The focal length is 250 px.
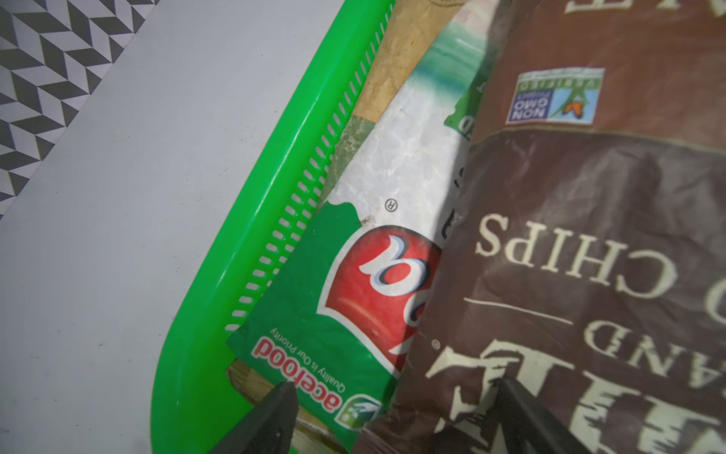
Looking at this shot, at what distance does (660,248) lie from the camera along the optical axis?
7.5 centimetres

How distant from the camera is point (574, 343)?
3.26 inches

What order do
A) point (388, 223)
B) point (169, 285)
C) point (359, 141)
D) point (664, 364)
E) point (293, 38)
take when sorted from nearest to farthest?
point (664, 364) → point (388, 223) → point (359, 141) → point (169, 285) → point (293, 38)

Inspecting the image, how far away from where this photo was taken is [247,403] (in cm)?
13.7

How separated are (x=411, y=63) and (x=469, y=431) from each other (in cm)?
16.4

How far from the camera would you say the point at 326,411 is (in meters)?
0.12

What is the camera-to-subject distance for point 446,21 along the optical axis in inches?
5.52

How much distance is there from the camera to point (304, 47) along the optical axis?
0.28 m

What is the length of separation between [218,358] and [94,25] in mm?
448

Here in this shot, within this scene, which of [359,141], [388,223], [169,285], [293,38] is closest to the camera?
[388,223]

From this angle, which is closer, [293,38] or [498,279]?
[498,279]

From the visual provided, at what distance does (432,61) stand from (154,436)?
0.21 meters

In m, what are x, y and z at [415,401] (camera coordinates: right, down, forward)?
(0.012, 0.055, 0.094)

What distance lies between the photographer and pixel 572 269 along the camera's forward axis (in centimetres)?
8.4

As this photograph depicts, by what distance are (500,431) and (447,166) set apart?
0.10 m

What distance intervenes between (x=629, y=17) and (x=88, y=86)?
534 mm

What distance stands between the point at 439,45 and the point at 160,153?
1.032 ft

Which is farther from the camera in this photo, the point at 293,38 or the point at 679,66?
the point at 293,38

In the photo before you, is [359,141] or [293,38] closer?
[359,141]

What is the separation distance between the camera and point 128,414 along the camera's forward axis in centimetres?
21.7

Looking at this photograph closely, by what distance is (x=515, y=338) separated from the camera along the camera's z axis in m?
0.09

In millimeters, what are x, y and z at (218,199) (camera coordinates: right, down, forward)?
(-164, -39, 254)

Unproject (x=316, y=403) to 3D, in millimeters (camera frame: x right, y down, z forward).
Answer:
(-31, 70, 118)
